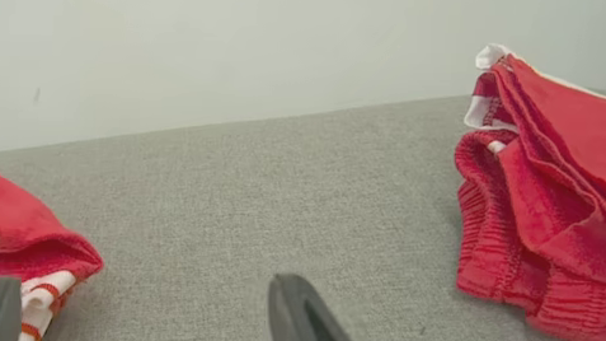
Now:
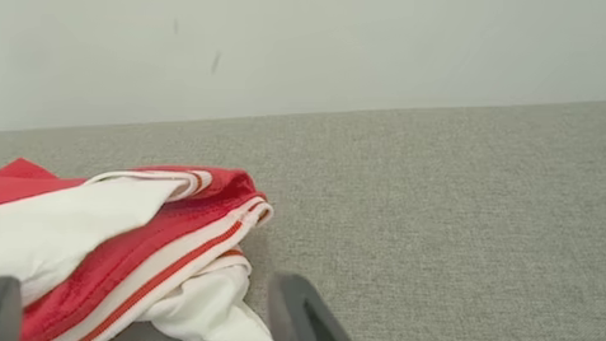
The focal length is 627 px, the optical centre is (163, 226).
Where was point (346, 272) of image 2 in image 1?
[114, 279]
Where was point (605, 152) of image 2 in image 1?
[348, 152]
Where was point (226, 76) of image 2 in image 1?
[47, 106]
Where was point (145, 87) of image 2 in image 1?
out of view
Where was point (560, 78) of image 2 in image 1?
[340, 88]
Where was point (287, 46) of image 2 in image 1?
[99, 74]
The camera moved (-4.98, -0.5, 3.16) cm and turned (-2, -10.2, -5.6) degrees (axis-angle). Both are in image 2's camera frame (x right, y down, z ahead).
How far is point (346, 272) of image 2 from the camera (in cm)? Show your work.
Same point in image 1: (114, 279)
Lens distortion: small
Corrected for the turn = (114, 279) rotated by (2, 10.2, 5.6) degrees = (222, 257)
Shift in x = 222 − 346 = -124 px
Pixels from centre = 222 − 163 = 59 px
Depth = (focal length × move right − pixels from centre × move ahead) / shift = (627 × (-4.98) − 59 × 3.16) / (-124) = (-3122.46 − 186.44) / (-124) = -3308.9 / (-124) = 26.7 cm
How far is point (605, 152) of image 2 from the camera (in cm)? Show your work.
Same point in image 1: (348, 152)
Lens distortion: too large to triangulate
Depth by eye ≈ 33.1 cm
